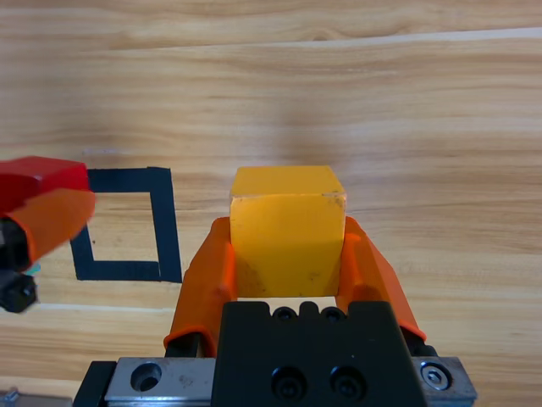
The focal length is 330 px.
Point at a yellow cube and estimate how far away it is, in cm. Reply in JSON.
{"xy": [286, 209], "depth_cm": 11.8}
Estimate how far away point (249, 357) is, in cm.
7.0
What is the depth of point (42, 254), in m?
0.162
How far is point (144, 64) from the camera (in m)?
0.243
